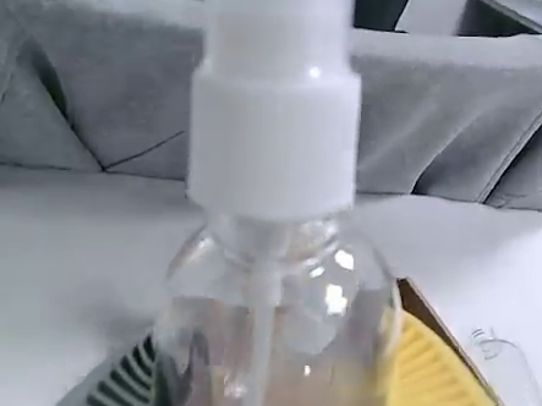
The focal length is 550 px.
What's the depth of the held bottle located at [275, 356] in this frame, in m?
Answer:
0.115 m
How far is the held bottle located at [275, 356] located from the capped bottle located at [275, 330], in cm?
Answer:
0.6 cm
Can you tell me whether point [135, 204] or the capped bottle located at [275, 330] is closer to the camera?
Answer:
The capped bottle located at [275, 330]
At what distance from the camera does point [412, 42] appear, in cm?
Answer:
38.9 cm
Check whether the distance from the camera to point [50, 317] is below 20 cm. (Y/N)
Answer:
N
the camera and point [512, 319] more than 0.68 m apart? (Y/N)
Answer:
N
